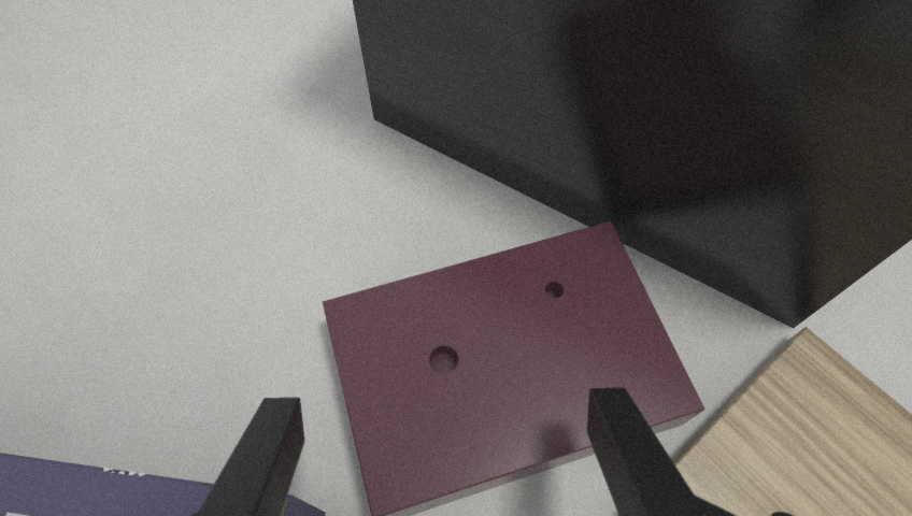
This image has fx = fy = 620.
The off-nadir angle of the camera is 28 degrees.
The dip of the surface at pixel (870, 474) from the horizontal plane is 0 degrees.
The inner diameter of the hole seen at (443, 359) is 0.009 m.
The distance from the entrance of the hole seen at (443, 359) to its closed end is 0.007 m.
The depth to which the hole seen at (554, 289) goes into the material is 0.008 m.
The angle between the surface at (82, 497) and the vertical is 90 degrees.
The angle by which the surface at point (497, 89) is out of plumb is 0 degrees.
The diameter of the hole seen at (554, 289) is 0.006 m.
